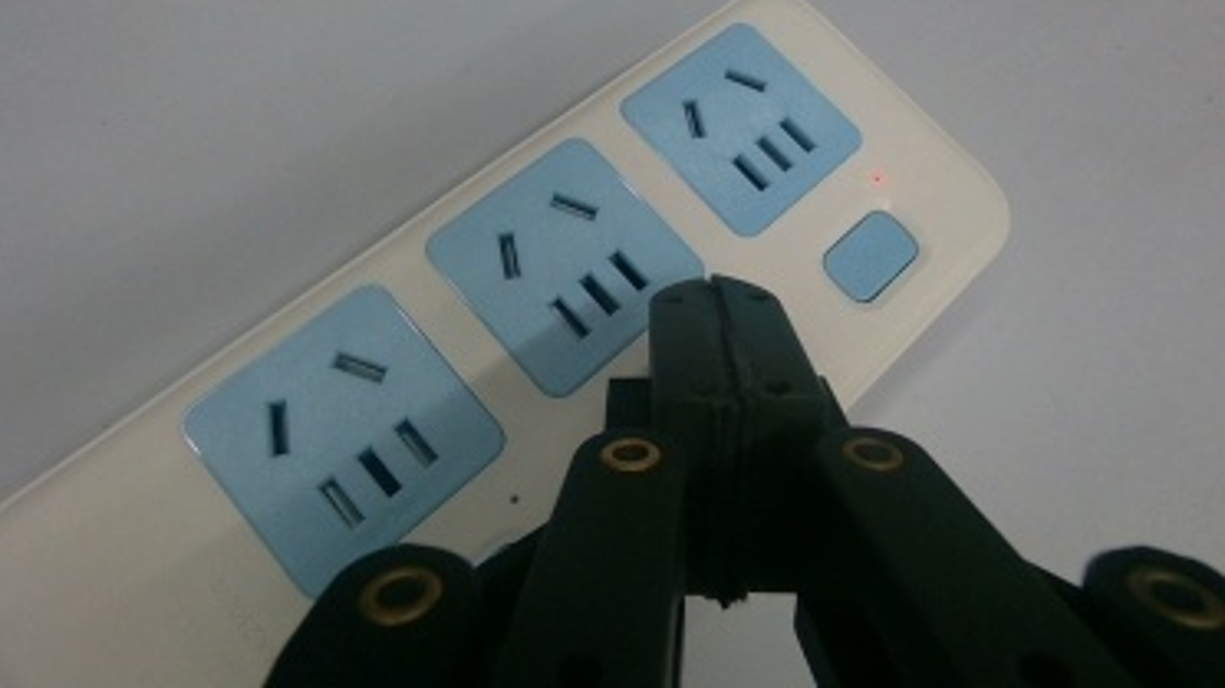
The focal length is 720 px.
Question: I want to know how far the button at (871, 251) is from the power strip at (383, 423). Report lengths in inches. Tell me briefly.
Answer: ~3.3 inches

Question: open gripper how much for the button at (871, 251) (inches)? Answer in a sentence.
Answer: I'd say 0.4 inches.

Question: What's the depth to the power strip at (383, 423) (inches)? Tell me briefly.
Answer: 4.1 inches from the camera.

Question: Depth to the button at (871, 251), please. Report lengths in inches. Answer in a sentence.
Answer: The button at (871, 251) sits about 4.9 inches away.

